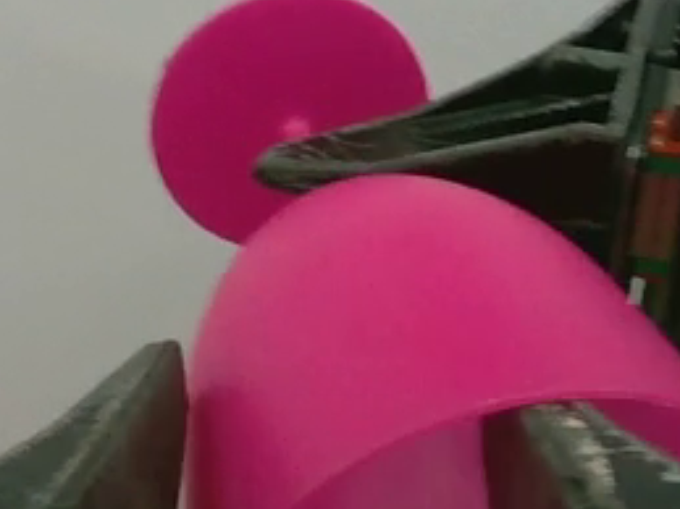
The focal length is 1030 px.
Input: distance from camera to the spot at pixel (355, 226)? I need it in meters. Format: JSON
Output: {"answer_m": 0.161}
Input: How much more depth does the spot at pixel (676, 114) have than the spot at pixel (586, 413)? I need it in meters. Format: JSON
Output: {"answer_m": 0.089}
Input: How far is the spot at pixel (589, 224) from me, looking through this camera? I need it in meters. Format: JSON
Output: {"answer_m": 0.206}
